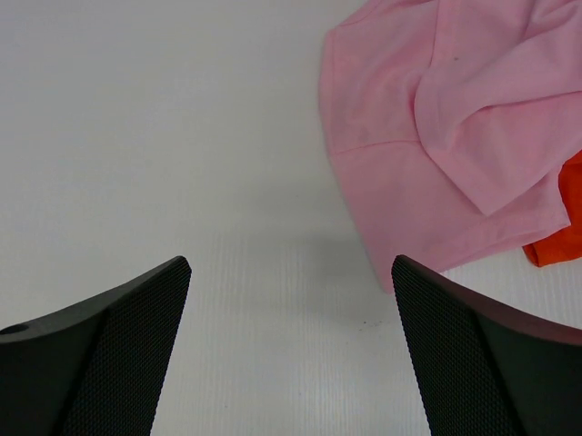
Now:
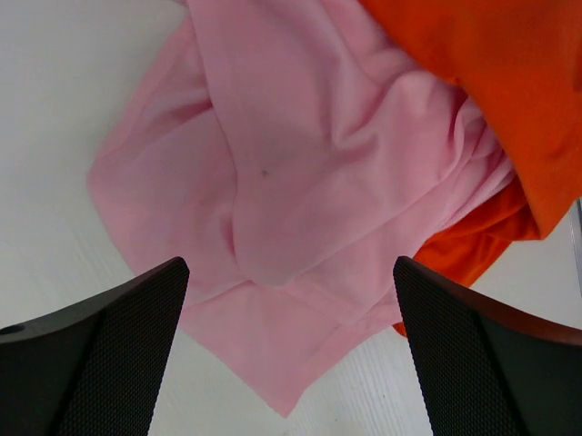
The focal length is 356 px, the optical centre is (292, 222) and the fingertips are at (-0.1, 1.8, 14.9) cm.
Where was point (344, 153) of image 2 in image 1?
[538, 29]
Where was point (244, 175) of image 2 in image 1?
[438, 58]
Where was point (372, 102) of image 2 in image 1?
out of view
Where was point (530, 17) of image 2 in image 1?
out of view
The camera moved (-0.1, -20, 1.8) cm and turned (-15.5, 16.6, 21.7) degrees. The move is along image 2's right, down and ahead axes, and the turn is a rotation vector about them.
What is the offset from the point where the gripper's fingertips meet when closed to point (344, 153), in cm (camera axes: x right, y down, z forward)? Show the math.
Same point in image 1: (538, 29)
Lens distortion: small
With the camera's turn undone = (538, 29) rotated by (15.5, -16.6, -21.7) degrees = (337, -155)
Parallax in y = -155 - 153 = -308 px
Pixels from centre = -155 - 222 = -377 px
Depth = (focal length * move down - pixels from centre * move ahead) / parallax = (356 * (-20) - (-377) * 1.8) / (-308) = (-7120 - (-678.6)) / (-308) = -6441.4 / (-308) = 20.9 cm
Right of the camera = (x - centre x) * depth / focal length = (344 - 292) * 20.9 / 356 = 3.1 cm
Down from the camera = (y - centre y) * depth / focal length = (153 - 222) * 20.9 / 356 = -4.1 cm
Offset = (right, down, depth) - fingertips = (3.1, -4.1, 20.9) - (-0.1, 1.8, 14.9) = (3.2, -5.9, 6.0) cm
Would closing now pinch that exact spot? no
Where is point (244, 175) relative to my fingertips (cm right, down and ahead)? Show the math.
Same point in image 1: (438, 58)
Lens distortion: small
With the camera's turn undone = (438, 58) rotated by (15.5, -16.6, -21.7) degrees = (248, -96)
Parallax in y = -96 - 175 = -271 px
Pixels from centre = -96 - 222 = -318 px
Depth = (focal length * move down - pixels from centre * move ahead) / parallax = (356 * (-20) - (-318) * 1.8) / (-271) = (-7120 - (-572.4)) / (-271) = -6547.6 / (-271) = 24.2 cm
Right of the camera = (x - centre x) * depth / focal length = (244 - 292) * 24.2 / 356 = -3.3 cm
Down from the camera = (y - centre y) * depth / focal length = (175 - 222) * 24.2 / 356 = -3.2 cm
Offset = (right, down, depth) - fingertips = (-3.3, -3.2, 24.2) - (-0.1, 1.8, 14.9) = (-3.2, -5.0, 9.3) cm
Would closing now pinch that exact spot? no
